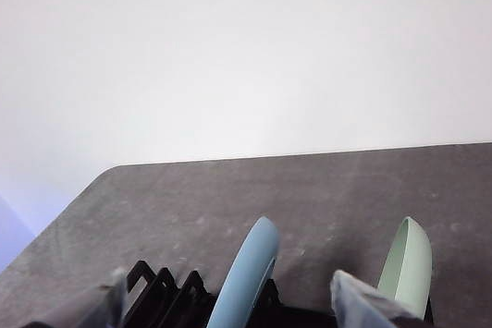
Operator: Check whether the sage green plate at (410, 269) sits less than 4 inches away from the jaw tips.
1) No
2) Yes
Robot: 1)
